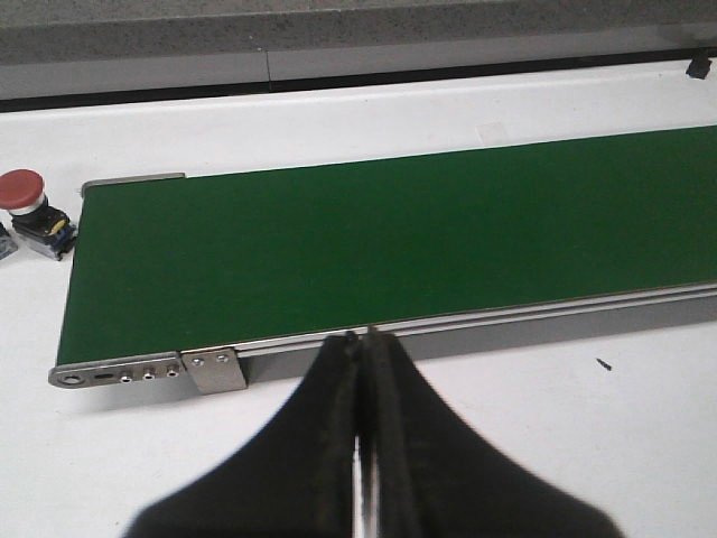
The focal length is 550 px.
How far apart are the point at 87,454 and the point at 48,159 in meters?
0.294

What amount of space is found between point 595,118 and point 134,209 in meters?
0.468

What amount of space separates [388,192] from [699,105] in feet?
1.329

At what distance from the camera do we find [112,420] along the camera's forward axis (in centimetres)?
39.3

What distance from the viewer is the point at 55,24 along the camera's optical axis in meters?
0.496

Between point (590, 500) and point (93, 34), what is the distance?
1.828ft

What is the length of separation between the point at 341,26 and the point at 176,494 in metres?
0.532

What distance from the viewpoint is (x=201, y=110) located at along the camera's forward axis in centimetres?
57.8

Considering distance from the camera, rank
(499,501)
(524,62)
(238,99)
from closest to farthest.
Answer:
(499,501) < (238,99) < (524,62)

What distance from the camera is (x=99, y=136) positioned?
551 millimetres

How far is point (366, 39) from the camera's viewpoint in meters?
0.554

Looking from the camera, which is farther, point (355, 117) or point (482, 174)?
point (355, 117)

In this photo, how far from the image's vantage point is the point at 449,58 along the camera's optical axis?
60.6 cm

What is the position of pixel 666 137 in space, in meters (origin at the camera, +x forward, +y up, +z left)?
(0.473, 0.092, -0.262)

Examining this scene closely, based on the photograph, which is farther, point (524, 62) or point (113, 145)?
point (524, 62)

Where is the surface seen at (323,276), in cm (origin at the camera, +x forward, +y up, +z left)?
(38.6, -2.2, 2.5)

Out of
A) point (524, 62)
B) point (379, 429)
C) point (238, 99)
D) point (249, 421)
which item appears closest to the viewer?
point (379, 429)

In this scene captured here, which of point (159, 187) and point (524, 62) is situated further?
point (524, 62)

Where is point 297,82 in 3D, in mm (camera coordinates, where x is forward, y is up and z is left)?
(601, 177, 68)

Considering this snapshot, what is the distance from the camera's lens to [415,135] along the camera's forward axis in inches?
22.38

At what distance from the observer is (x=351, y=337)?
4.59 inches

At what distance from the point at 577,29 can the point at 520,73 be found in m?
0.073

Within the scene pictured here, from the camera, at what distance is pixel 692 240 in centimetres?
41.2
